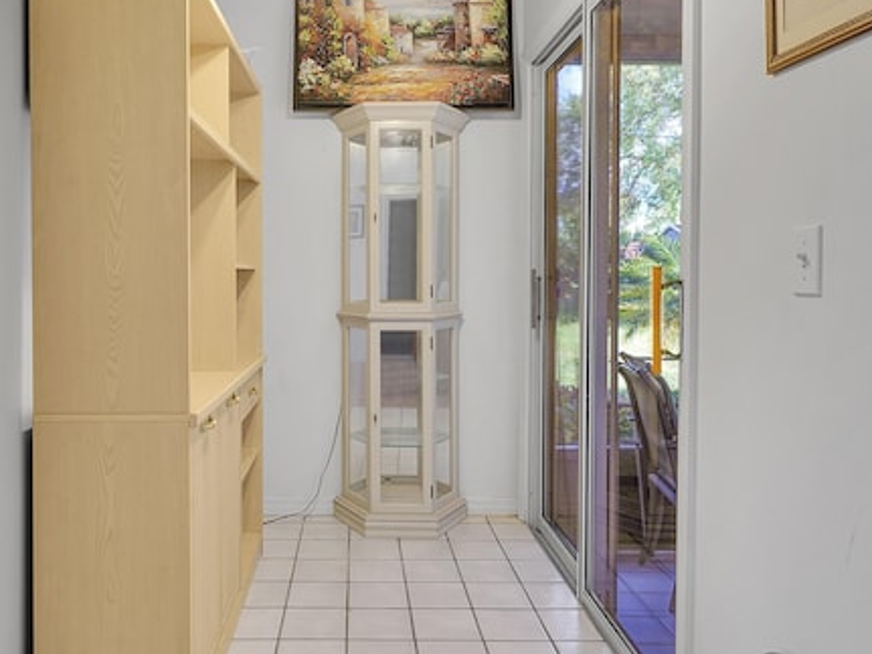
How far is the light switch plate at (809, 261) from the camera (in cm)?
114.6
